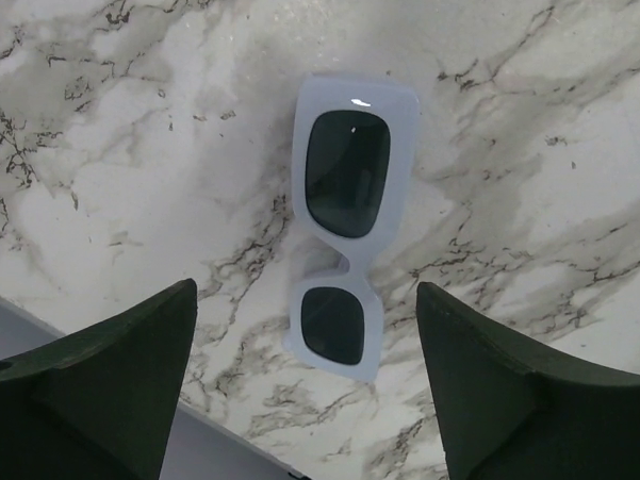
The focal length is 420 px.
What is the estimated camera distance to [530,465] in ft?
0.23

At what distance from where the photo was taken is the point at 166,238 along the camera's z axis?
0.21 meters

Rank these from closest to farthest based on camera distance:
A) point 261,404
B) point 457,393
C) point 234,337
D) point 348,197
point 457,393 < point 348,197 < point 234,337 < point 261,404

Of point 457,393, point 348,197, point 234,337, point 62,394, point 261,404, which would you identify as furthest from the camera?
point 261,404

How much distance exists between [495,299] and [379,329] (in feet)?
0.22

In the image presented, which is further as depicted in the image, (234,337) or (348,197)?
(234,337)

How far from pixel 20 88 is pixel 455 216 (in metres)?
0.20

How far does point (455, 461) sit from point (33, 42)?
0.21 metres

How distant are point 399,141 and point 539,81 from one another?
6.2 centimetres

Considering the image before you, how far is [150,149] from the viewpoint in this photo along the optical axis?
186mm

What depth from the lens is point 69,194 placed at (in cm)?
20.2

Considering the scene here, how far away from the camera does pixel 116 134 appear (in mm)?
184

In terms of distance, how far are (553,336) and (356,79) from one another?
168 mm

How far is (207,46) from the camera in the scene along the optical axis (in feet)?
0.53

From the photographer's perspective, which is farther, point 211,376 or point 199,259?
point 211,376

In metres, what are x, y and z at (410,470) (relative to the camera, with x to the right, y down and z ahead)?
(0.064, 0.163, 0.292)

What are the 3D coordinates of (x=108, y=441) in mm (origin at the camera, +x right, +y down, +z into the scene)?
(-45, 43, 89)

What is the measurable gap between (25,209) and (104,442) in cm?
16.9

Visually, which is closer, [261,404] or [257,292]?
[257,292]

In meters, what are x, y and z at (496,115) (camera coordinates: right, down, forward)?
(0.070, -0.050, 0.164)

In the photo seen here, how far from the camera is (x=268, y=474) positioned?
337 millimetres

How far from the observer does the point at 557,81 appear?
0.510 ft

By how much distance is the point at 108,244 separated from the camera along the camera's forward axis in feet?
0.70
